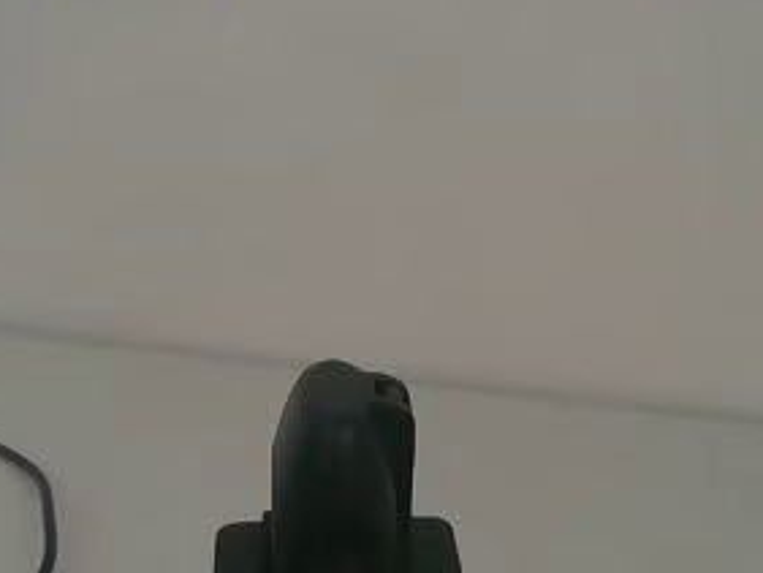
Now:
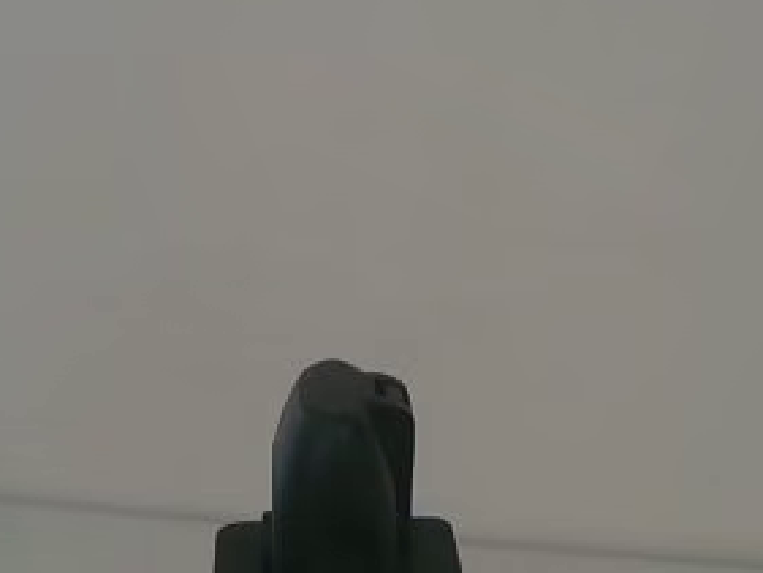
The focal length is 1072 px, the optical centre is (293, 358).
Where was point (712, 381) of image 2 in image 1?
[441, 199]
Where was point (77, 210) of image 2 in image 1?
out of view
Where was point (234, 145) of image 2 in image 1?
out of view
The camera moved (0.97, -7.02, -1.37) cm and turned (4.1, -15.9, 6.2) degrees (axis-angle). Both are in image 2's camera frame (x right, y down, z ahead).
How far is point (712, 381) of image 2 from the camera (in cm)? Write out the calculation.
Match in image 1: (441, 199)
Lens distortion: small
Corrected for the turn = (441, 199) rotated by (-4.1, 15.9, -6.2) degrees = (746, 235)
Parallax in y = 235 − 381 = -146 px
Pixels from centre = 235 − 358 = -123 px
Depth = (focal length × move down − pixels from centre × move ahead) ÷ parallax = (1072 × (-7.02) − (-123) × (-1.37)) ÷ (-146) = (-7525.44 − 168.51) ÷ (-146) = -7693.95 ÷ (-146) = 52.7 cm
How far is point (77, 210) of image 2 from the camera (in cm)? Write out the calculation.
Match in image 1: out of view, so can't triangulate
Depth by eye ≈ 64.2 cm
